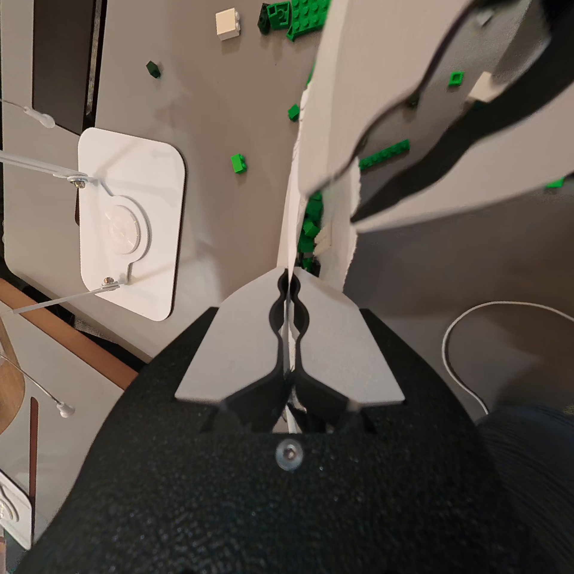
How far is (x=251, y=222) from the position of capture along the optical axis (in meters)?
0.266

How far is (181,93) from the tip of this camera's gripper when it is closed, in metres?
0.256

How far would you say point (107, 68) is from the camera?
10.96 inches

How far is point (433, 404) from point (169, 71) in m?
0.363

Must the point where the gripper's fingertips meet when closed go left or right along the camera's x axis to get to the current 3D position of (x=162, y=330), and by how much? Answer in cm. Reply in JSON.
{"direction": "left", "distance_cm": 17.8}

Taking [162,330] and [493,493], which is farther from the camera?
[162,330]

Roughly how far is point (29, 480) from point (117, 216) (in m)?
0.610

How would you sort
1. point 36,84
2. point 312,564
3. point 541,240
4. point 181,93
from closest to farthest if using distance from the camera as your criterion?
point 312,564 → point 541,240 → point 181,93 → point 36,84

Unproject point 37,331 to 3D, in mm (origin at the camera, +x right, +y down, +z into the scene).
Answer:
(-373, 67, 360)

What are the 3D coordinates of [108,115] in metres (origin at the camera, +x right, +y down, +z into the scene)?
(-0.216, -0.208, 0.292)

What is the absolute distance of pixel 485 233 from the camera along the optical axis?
202 mm

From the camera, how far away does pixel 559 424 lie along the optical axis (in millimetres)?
175

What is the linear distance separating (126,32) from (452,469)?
433 mm

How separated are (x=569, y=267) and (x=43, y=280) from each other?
0.666 metres

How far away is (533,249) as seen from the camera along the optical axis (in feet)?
0.636

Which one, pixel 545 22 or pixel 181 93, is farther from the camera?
pixel 181 93

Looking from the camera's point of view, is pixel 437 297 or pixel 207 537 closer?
pixel 207 537

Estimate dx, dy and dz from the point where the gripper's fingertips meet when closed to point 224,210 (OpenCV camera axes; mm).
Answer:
(-71, -78, 129)

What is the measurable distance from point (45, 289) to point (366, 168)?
53.0cm

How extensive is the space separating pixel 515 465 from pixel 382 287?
14.9 centimetres

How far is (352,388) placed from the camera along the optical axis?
0.219ft

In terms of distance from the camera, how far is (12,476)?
52.2 centimetres

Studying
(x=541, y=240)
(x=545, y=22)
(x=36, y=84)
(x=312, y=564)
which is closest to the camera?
(x=312, y=564)

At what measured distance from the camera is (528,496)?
13.5cm

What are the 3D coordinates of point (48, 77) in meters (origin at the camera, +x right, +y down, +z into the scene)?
(-0.305, -0.267, 0.307)

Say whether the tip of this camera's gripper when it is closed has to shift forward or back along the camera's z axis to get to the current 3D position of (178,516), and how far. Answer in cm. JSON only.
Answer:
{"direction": "back", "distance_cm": 10.2}

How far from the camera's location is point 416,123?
0.200 metres
